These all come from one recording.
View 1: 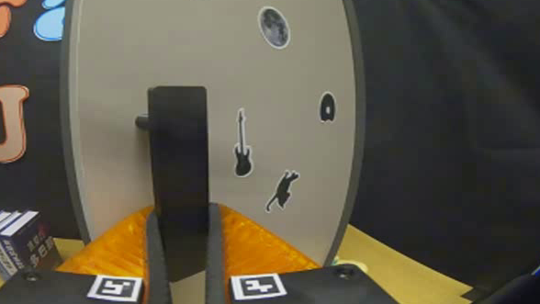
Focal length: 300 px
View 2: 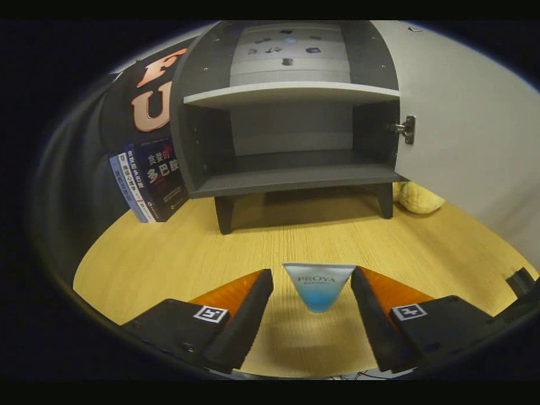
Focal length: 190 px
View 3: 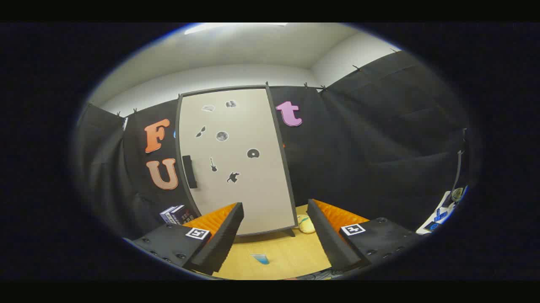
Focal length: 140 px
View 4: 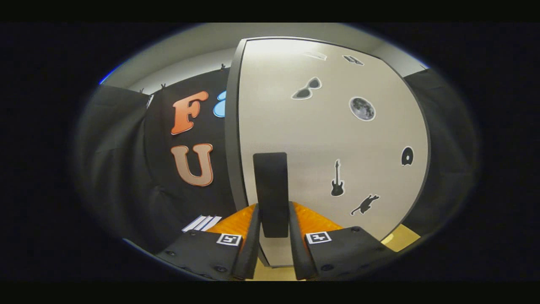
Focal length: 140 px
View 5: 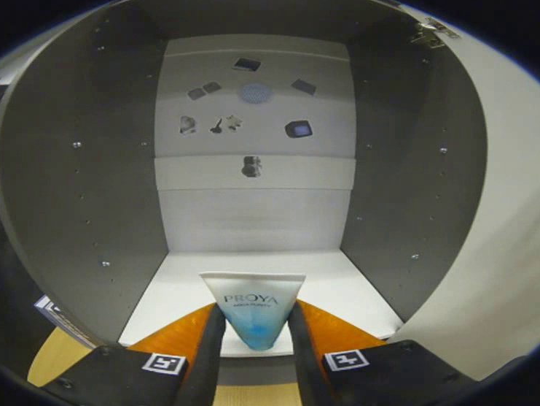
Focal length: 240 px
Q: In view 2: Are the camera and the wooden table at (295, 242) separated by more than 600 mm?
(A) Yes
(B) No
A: B
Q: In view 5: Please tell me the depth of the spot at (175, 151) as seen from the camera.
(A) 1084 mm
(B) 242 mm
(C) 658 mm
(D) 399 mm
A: D
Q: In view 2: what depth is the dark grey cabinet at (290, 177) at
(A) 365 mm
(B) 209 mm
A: A
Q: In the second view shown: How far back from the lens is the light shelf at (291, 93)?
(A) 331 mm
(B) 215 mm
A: A
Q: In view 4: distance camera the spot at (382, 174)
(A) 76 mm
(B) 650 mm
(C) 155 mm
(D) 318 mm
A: C
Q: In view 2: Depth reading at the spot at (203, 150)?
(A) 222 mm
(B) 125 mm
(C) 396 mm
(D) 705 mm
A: C
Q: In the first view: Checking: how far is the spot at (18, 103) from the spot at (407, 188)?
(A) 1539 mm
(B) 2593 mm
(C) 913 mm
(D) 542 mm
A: A
